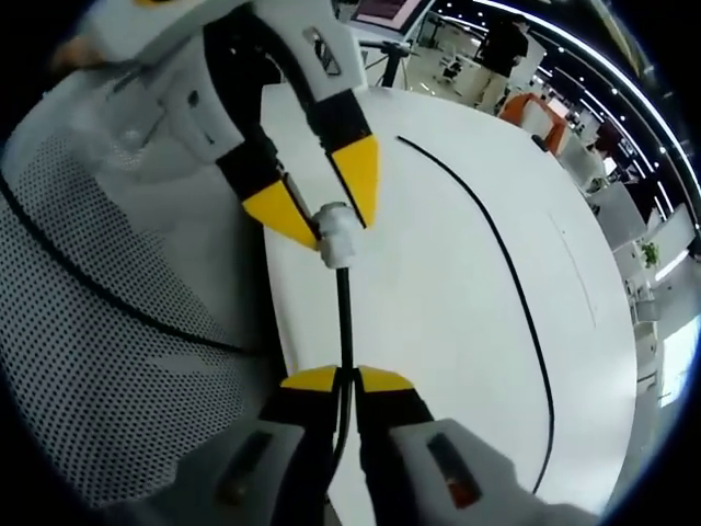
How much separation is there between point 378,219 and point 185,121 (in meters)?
0.214

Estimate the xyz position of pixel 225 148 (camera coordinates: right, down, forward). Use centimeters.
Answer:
(-5.4, -5.0, 8.0)

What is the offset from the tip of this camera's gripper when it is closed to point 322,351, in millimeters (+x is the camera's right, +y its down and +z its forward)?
(-27, 10, 56)

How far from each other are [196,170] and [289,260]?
20.4 centimetres

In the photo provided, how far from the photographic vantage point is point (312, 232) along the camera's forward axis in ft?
0.376

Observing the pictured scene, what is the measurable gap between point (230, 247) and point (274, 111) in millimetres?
283

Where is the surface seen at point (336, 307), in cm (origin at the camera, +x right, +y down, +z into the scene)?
(-1.2, 3.7, 20.0)

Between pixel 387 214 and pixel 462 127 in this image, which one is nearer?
pixel 387 214

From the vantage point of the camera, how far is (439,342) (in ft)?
0.662

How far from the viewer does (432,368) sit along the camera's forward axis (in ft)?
0.620

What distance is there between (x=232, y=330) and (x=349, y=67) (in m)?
0.201

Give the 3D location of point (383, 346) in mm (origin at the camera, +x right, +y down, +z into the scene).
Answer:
(29, 71, 192)

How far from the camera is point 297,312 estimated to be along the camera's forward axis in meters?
0.192

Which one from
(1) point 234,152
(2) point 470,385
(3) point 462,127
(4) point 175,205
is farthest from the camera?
(3) point 462,127

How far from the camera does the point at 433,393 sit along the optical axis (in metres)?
0.178

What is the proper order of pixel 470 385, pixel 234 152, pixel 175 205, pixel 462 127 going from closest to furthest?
pixel 234 152 < pixel 470 385 < pixel 175 205 < pixel 462 127

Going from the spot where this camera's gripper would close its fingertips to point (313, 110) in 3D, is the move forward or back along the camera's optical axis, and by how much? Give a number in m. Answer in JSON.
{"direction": "back", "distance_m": 0.046}

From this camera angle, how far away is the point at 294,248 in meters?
0.218

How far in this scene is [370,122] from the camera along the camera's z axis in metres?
0.355

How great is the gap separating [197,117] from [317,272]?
165mm

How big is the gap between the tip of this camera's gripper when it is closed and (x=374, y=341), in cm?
6.9

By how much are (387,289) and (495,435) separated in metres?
0.211

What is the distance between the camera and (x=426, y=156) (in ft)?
1.109

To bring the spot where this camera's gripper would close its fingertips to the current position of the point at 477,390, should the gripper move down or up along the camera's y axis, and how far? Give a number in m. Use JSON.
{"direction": "down", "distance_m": 0.066}

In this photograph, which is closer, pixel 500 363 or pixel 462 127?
pixel 500 363

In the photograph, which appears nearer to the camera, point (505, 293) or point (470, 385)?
point (470, 385)

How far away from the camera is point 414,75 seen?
279.7 cm
